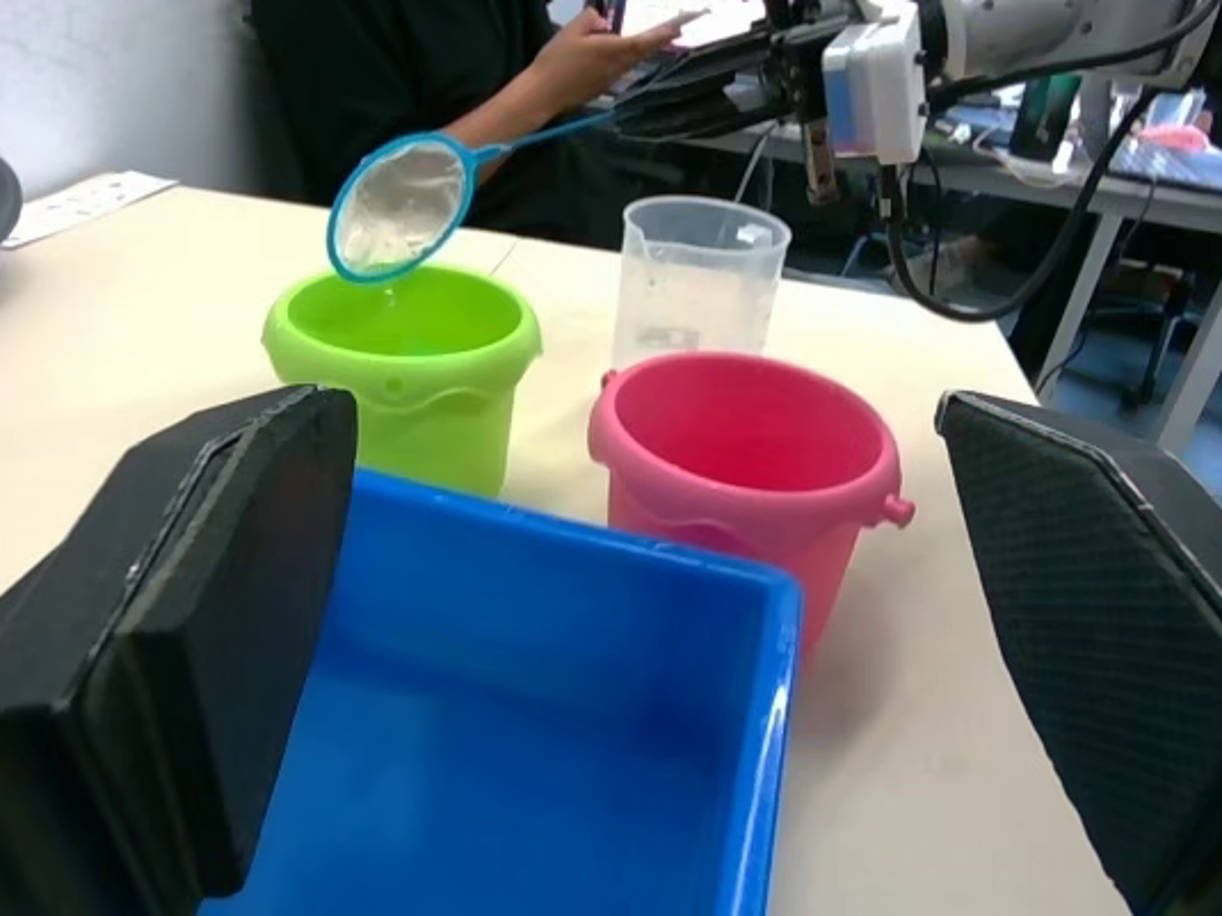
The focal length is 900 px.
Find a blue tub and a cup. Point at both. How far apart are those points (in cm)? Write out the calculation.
Blue tub: pixel (633, 720), depth ≈ 29.8 cm
Cup: pixel (700, 259), depth ≈ 51.3 cm
Difference across the image ≈ 18.3 cm
Depth difference = 51.3 − 29.8 = 21.5 cm
Straight-line distance = √(difference across the image² + depth difference²) = √(18.3² + 21.5²) = 28.2 cm
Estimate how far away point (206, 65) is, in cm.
99.3
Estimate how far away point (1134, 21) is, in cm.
39.2
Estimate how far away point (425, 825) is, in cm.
26.9
